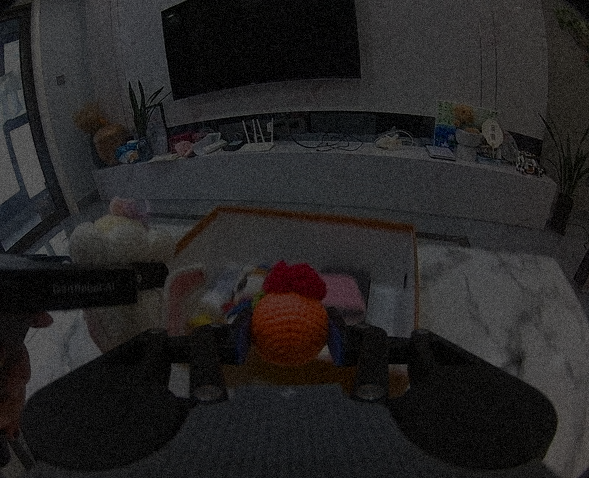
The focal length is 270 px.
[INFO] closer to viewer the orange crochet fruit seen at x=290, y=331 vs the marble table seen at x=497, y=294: The orange crochet fruit.
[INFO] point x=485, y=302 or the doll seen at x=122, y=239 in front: The doll seen at x=122, y=239.
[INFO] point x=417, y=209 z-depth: 1369 mm.
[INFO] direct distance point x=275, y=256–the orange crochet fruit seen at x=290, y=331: 322 mm.
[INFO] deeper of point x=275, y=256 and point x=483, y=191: Point x=483, y=191.
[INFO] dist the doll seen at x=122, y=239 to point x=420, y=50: 1617 mm.
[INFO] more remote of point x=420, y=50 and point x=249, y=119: Point x=249, y=119.
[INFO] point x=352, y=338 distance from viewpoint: 97 mm.
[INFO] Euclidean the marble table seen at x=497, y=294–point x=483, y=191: 1132 mm.
